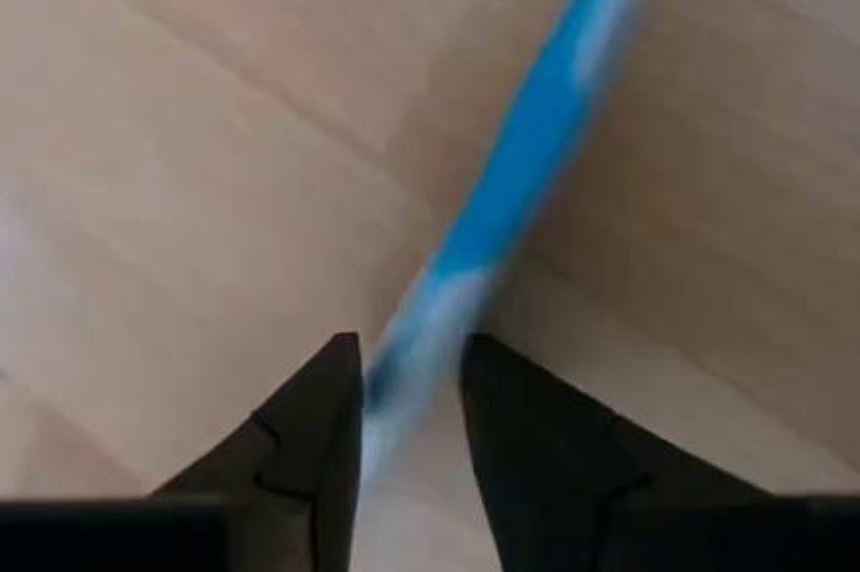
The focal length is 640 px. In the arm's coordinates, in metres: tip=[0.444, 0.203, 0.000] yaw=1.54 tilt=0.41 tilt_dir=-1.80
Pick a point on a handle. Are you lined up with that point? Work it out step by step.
Handle: at (409, 404)
Spot straight below the gripper: (423, 358)
Offset right in the picture ≈ -0.003 m
Offset up in the picture ≈ -0.011 m
Picture right, in the arm's axes = (cos(yaw), sin(yaw)) = (cos(1.54), sin(1.54)) = (0.031, 1.000)
Picture up, in the arm's axes = (-sin(yaw), cos(yaw)) = (-1.000, 0.031)
Move = offset right · picture right + offset up · picture up = -0.003 · (0.031, 1.000) + (-0.011) · (-1.000, 0.031) = (0.011, -0.003) m
New position = tip + move = (0.444, 0.203) + (0.011, -0.003) = (0.455, 0.200) m
Distance to move = √(0.011² + (-0.003)²) = 0.011 m
Lined up (within 0.02 m)? 0.011 < 0.02, so yes
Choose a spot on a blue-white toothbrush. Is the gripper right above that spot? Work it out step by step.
Blue-white toothbrush: at (541, 119)
Spot straight below the gripper: (423, 358)
Offset right in the picture ≈ 0.017 m
Offset up in the picture ≈ 0.041 m
Picture right, in the arm's axes = (cos(yaw), sin(yaw)) = (cos(1.54), sin(1.54)) = (0.031, 1.000)
Picture up, in the arm's axes = (-sin(yaw), cos(yaw)) = (-1.000, 0.031)
Move = offset right · picture right + offset up · picture up = 0.017 · (0.031, 1.000) + 0.041 · (-1.000, 0.031) = (-0.040, 0.018) m
New position = tip + move = (0.444, 0.203) + (-0.040, 0.018) = (0.404, 0.221) m
Distance to move = √((-0.040)² + 0.018²) = 0.044 m
Lined up (within 0.02 m)? 0.044 ≥ 0.02, so no
